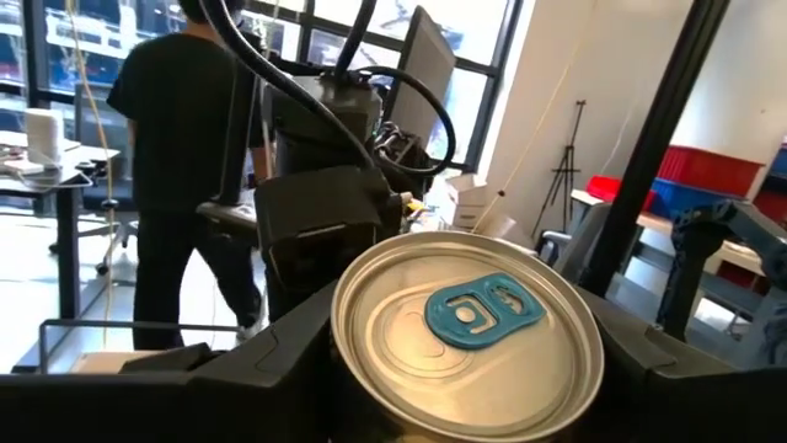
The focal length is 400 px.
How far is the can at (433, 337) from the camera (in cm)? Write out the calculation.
Real span ≈ 4.9 cm
Endpoints: (333, 337), (599, 337)
Span in pixels = 599 − 333 = 266 px
Depth = focal length × real span / span in pixels = 400 × 4.9 / 266 = 7.4 cm
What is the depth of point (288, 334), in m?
0.071
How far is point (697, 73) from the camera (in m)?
0.519
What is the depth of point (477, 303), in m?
0.088
